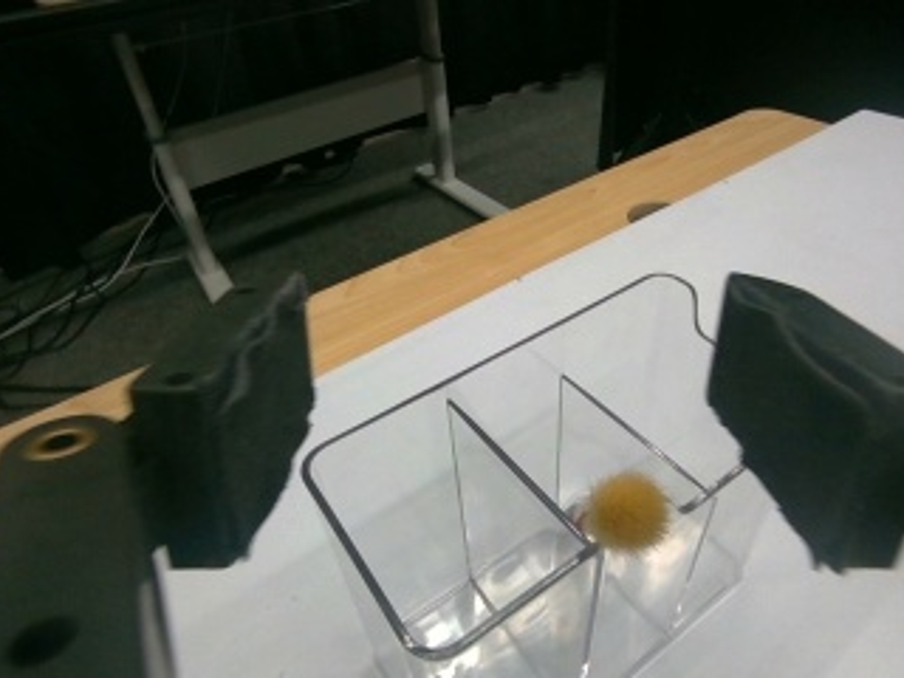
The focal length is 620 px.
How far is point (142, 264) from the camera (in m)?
1.723
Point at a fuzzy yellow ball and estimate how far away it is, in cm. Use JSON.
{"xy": [625, 509], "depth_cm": 8.9}
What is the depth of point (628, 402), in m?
0.218
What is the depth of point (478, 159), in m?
2.058
